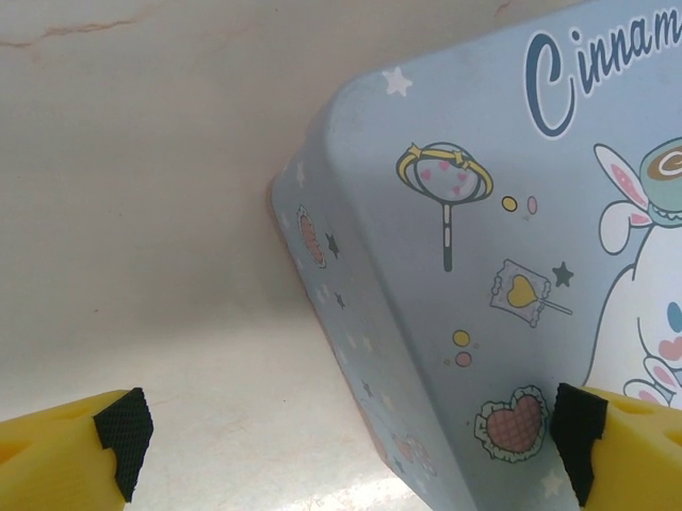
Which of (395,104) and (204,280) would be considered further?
(204,280)

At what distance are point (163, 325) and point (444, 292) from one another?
94 millimetres

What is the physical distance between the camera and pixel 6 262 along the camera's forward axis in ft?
0.397

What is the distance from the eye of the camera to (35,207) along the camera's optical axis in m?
0.124

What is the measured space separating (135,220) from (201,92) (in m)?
0.049

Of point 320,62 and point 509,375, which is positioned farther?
point 320,62

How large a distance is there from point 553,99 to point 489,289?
0.047m

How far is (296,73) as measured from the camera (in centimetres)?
15.3

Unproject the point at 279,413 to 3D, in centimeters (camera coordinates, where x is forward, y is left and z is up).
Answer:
(14.7, 2.2, -5.6)

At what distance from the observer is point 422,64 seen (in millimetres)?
84

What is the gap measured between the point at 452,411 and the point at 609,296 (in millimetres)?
50

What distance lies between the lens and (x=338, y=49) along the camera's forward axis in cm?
15.9

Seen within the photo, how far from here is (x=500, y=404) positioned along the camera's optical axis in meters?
0.088

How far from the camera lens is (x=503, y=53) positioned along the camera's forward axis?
92mm

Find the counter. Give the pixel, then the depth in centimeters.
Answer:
(140,213), 13.4 centimeters

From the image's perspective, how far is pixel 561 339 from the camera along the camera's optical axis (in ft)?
0.312

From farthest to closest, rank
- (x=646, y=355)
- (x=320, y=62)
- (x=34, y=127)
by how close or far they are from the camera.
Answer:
1. (x=320, y=62)
2. (x=34, y=127)
3. (x=646, y=355)

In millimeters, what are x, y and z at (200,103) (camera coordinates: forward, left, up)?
(141, 48, 51)
